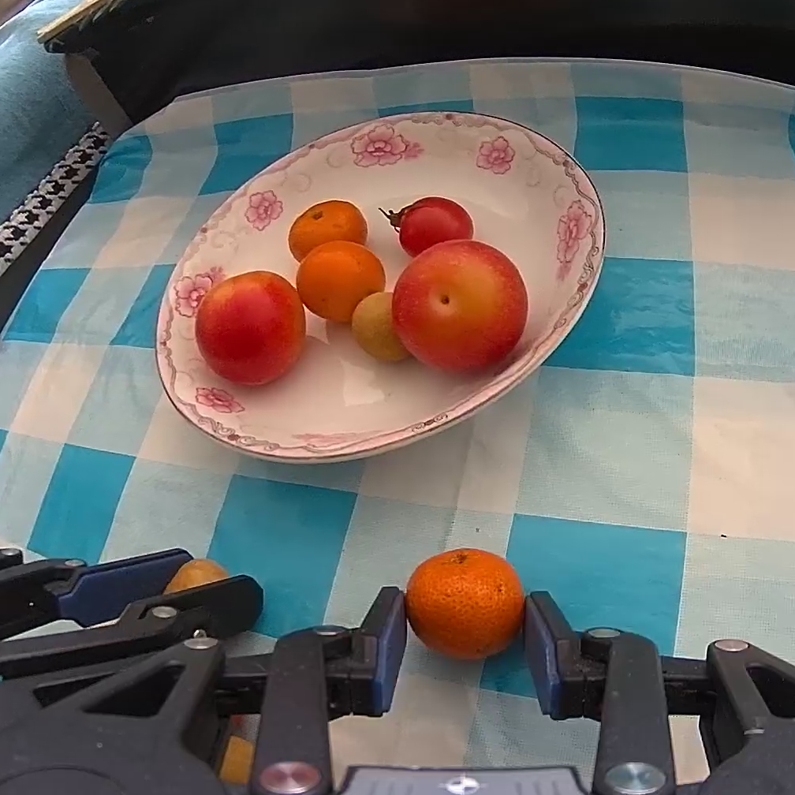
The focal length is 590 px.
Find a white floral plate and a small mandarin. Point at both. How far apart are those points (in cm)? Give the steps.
White floral plate: pixel (268, 438), depth ~ 18.9 cm
Small mandarin: pixel (465, 603), depth ~ 13.7 cm
Difference in the image plane ~ 7.8 cm
Depth difference = 18.9 - 13.7 = 5.2 cm
Distance = sqrt(difference in the image plane**2 + depth difference**2) = sqrt(7.8**2 + 5.2**2) = 9.4 cm
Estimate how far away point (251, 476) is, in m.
0.220
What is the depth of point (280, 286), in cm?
20.4
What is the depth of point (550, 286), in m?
0.208
